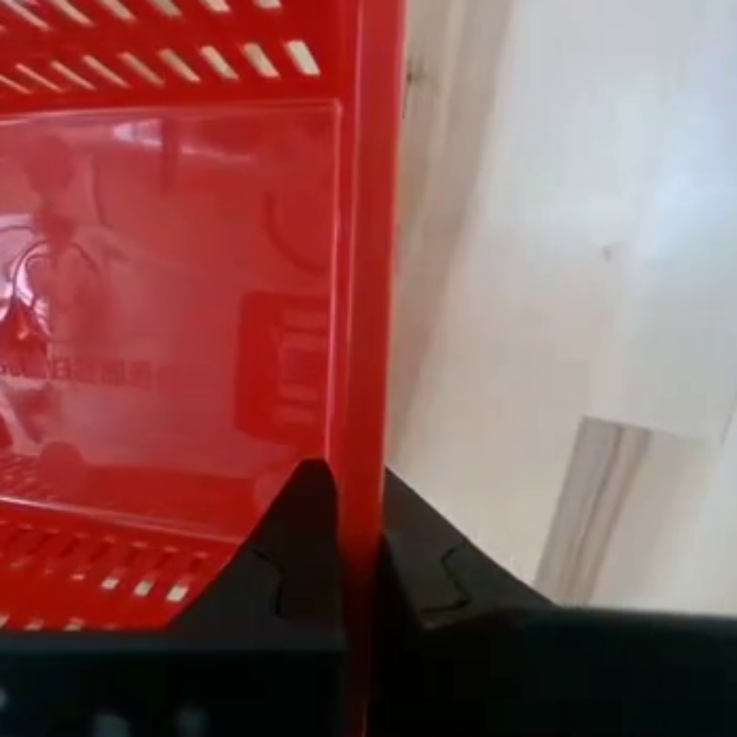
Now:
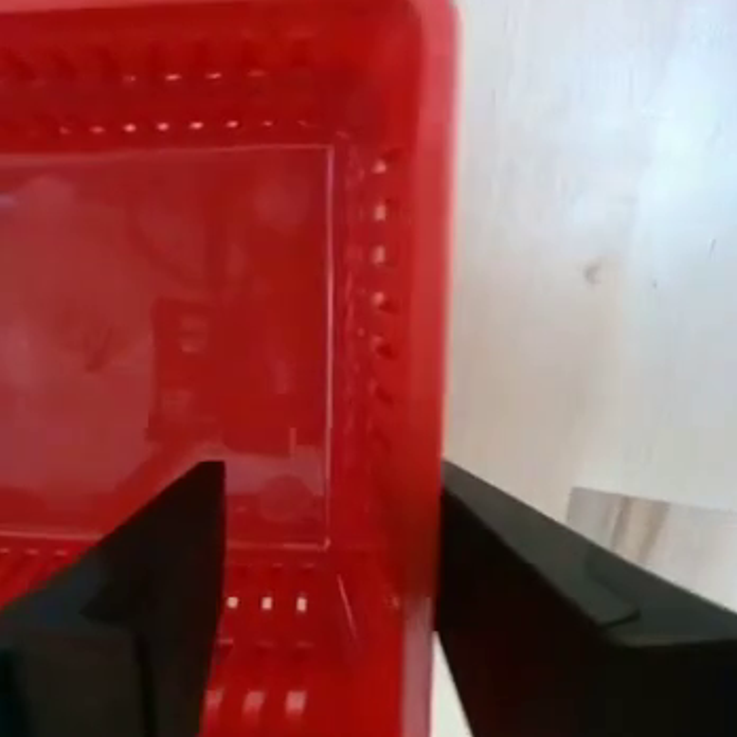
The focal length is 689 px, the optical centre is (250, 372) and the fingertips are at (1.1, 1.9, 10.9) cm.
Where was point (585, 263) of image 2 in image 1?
[603, 246]
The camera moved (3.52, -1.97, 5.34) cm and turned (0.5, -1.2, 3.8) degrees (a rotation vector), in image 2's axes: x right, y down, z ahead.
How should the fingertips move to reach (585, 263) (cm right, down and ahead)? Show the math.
Same point in image 1: (603, 246)
Lens distortion: small
Corrected for the turn = (603, 246) rotated by (-0.5, 1.2, -3.8) degrees = (612, 227)
Disparity in y = 227 - 263 = -36 px
Pixels from centre = 227 - 372 = -145 px
Depth = (focal length * move down - pixels from centre * move ahead) / disparity = (689 * (-1.97) - (-145) * 5.34) / (-36) = (-1357.33 - (-774.3)) / (-36) = -583.03 / (-36) = 16.2 cm
Right of the camera = (x - centre x) * depth / focal length = (585 - 250) * 16.2 / 689 = 7.9 cm
Down from the camera = (y - centre y) * depth / focal length = (263 - 372) * 16.2 / 689 = -2.6 cm
Offset = (right, down, depth) - fingertips = (7.9, -2.6, 16.2) - (1.1, 1.9, 10.9) = (6.8, -4.5, 5.3) cm
Between the fingers? no
